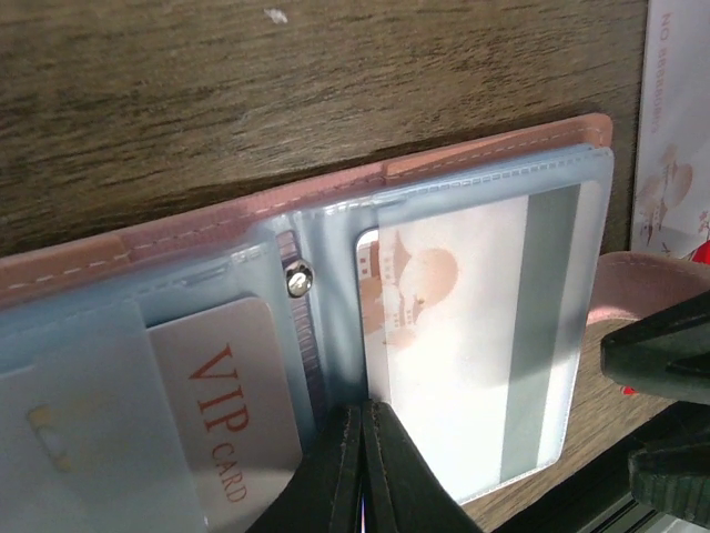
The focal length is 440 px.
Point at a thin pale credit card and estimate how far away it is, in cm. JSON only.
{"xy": [217, 355], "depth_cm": 6.2}
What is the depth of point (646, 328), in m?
0.101
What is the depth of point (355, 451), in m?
0.071
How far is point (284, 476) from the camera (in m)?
0.077
